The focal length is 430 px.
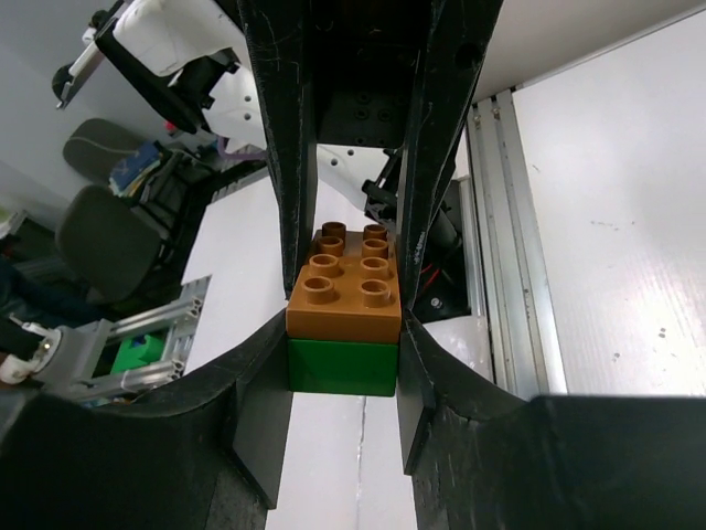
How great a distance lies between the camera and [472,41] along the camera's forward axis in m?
0.127

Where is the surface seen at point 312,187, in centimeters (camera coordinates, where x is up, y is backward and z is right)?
(2.6, -15.2, -1.7)

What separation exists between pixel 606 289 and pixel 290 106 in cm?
38.3

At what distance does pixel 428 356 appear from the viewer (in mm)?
99

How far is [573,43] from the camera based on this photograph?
0.621 meters

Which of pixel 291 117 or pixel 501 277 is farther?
pixel 501 277

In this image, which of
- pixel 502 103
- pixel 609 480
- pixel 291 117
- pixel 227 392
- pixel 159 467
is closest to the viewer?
pixel 609 480

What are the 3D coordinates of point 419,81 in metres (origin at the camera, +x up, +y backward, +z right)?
(0.057, -0.137, 0.018)

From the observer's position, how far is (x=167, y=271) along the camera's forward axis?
2521mm

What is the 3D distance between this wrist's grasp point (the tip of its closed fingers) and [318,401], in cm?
42.0

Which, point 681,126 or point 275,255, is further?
point 275,255

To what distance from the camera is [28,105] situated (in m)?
2.208

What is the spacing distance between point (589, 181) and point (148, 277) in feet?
7.189

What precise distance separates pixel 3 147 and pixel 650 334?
110.40 inches

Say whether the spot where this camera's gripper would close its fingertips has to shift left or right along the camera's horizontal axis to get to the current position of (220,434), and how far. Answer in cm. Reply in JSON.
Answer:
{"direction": "left", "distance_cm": 1.7}

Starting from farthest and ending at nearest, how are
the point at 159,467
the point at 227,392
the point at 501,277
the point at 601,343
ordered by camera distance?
the point at 501,277
the point at 601,343
the point at 227,392
the point at 159,467

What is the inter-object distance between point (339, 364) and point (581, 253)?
1.302ft

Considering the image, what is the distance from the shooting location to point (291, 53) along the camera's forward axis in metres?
0.129

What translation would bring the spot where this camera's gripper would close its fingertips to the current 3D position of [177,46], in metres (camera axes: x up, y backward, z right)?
(0.198, -0.207, -0.149)

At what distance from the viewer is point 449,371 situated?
9.0 centimetres

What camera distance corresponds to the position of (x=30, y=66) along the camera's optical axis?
210.5 centimetres

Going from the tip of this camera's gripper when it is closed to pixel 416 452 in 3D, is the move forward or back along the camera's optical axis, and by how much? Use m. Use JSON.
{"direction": "back", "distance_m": 0.070}

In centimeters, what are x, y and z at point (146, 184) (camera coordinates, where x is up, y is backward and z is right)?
(42.1, -235.6, -118.6)

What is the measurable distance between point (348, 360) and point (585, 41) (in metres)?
0.684

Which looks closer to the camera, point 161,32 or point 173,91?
point 161,32

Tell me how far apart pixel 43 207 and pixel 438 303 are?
2719mm

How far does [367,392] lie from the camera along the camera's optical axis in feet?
0.411
